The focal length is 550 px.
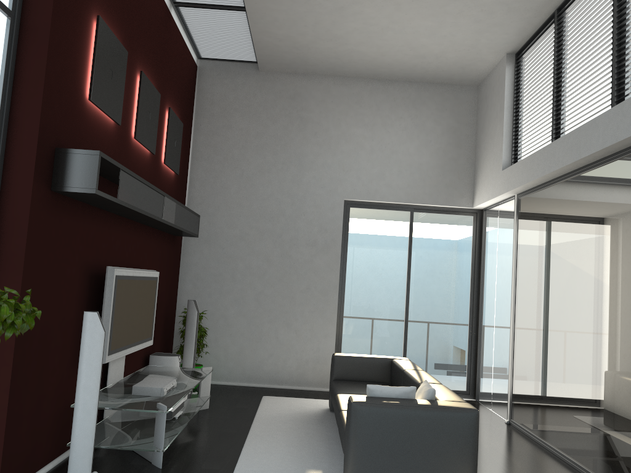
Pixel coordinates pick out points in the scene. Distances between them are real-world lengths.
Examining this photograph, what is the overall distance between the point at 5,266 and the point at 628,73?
482cm

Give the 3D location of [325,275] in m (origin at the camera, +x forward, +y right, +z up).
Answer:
(7.71, 0.13, -0.55)

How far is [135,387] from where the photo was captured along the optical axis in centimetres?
462

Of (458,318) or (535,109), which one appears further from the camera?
(458,318)

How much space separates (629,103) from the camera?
4.07m

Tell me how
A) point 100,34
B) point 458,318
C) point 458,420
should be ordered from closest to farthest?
point 458,420, point 100,34, point 458,318

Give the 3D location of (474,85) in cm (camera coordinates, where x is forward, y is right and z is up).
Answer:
(797, 231, 221)

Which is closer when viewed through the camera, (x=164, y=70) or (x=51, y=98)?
(x=51, y=98)

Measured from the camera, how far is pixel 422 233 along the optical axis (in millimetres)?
7920

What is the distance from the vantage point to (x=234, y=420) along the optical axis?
568 centimetres

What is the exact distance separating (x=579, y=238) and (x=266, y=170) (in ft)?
14.2

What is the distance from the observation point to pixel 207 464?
4296 millimetres

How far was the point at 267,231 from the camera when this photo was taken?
7.75 metres

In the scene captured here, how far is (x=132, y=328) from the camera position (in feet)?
16.8

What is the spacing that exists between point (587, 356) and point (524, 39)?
3.79 m

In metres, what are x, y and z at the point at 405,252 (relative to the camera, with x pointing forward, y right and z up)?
(7.87, 1.30, -0.24)

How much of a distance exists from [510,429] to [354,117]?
4.58 m

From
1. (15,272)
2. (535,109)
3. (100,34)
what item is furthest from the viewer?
(535,109)

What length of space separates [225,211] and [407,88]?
125 inches

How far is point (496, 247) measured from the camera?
7.22 metres

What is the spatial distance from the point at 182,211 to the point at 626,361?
465 centimetres

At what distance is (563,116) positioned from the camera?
18.1ft

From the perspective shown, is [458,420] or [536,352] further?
[536,352]
